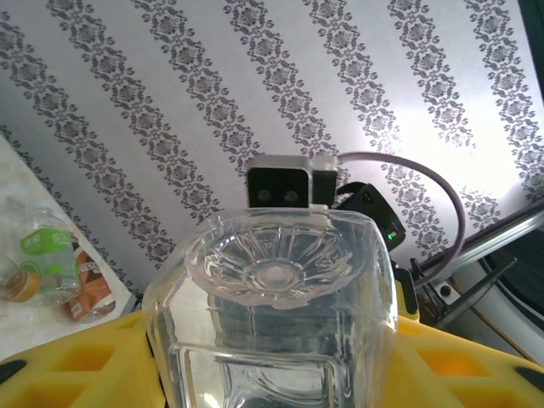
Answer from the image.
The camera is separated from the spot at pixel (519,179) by 74 cm.
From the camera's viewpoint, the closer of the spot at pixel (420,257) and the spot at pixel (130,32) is the spot at pixel (130,32).
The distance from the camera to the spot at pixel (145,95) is 64 cm.
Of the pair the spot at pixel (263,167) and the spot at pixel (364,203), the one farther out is the spot at pixel (364,203).
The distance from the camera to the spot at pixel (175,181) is 69 cm.
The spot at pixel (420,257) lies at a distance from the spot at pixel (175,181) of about 58 cm.
